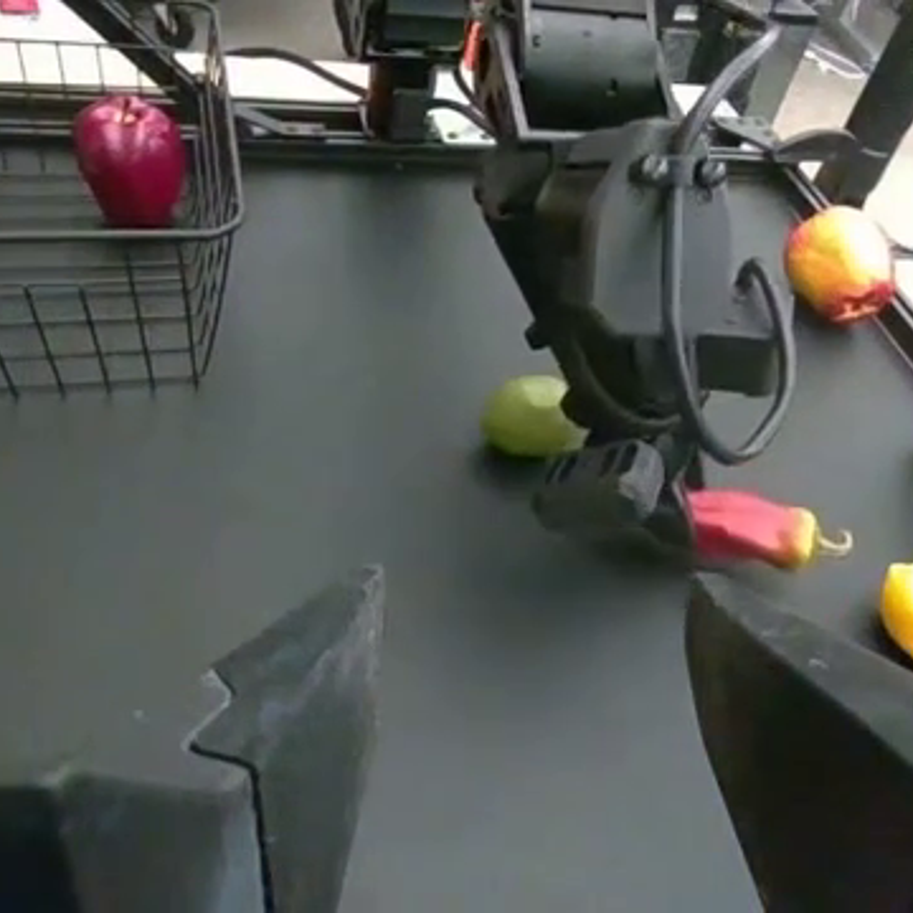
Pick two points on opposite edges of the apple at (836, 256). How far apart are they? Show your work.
Actual size ~ 8.3 cm
Opposite edges: (817, 217), (865, 315)
Size in pixels = sqrt((865 - 817)**2 + (315 - 217)**2) = 109 px
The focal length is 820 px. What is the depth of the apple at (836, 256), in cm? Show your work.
Depth = focal length * actual size / size in pixels = 820 * 8.3 / 109 = 62.4 cm
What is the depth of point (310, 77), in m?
0.765
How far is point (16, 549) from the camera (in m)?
0.416
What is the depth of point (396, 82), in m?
0.662
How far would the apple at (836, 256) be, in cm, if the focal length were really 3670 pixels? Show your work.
Depth = focal length * actual size / size in pixels = 3670 * 8.3 / 109 = 279.5 cm
